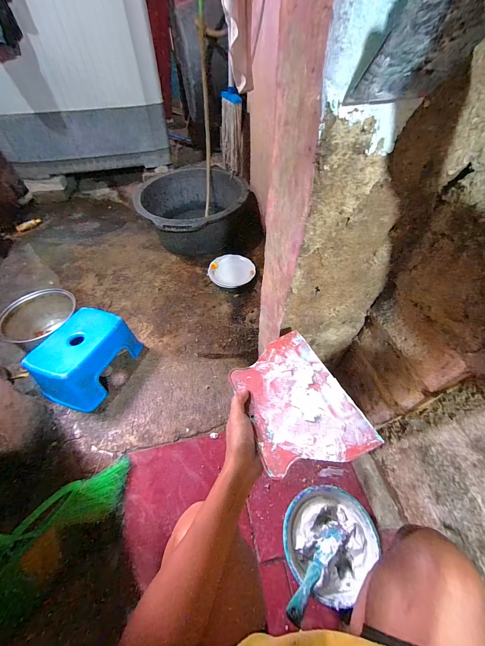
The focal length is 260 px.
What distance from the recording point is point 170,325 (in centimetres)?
103.9

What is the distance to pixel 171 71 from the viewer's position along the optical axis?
1.638 metres

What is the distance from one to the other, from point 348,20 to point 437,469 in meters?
0.643

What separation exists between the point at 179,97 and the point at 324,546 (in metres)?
2.395

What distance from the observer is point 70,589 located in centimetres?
54.3

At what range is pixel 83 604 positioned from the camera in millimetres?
549

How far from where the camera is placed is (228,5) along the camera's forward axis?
59.9cm

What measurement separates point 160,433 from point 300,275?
62.8 centimetres

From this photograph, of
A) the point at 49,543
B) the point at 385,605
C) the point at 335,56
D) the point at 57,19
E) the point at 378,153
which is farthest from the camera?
the point at 57,19

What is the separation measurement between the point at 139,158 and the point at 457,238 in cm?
186.6

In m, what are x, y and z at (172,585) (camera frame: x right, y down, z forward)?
(-0.078, 0.292, 0.289)

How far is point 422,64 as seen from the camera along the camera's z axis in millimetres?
194

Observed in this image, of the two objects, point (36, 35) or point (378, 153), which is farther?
point (36, 35)

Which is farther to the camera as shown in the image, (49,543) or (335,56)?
(49,543)

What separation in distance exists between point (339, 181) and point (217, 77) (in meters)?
1.343

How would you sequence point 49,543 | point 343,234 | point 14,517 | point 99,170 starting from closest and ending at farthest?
point 343,234, point 49,543, point 14,517, point 99,170

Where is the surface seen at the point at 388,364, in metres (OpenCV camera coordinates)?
(0.282, 0.080, 0.503)

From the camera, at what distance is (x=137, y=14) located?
120.4cm

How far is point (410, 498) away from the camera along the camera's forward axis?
1.920ft

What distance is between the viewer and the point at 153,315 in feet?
3.500

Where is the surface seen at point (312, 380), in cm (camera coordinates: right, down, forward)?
(10.6, 8.7, 39.2)

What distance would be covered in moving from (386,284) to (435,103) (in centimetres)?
25.8

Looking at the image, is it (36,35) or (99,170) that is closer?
(36,35)
